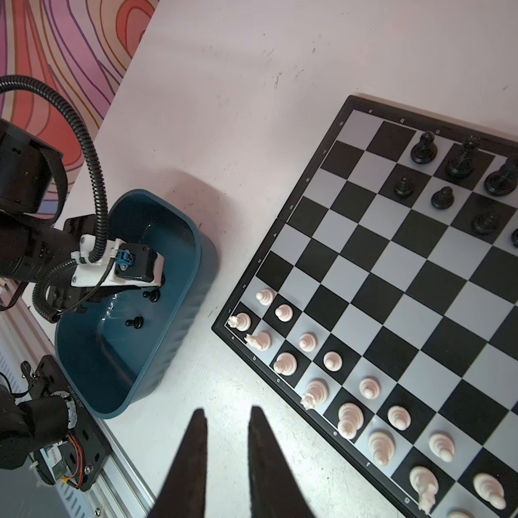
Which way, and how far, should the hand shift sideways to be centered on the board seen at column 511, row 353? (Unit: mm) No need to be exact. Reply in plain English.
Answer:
Lining my fingers up with the board takes a sideways move of 216 mm to the right.
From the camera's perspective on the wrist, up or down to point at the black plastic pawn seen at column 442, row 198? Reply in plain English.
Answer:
For the fingers to point right at the black plastic pawn seen at column 442, row 198, the wrist-cam view says move up.
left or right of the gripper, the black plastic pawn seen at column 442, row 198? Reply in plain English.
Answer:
Relative to the gripper, the black plastic pawn seen at column 442, row 198 is on the right.
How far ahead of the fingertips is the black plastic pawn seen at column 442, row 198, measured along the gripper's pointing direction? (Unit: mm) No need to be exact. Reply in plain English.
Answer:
The fingertips would come level with the black plastic pawn seen at column 442, row 198 after a forward move of 171 mm.
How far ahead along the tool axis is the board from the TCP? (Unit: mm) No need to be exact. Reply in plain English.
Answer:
The axial distance from the jaws to the board is 99 mm.
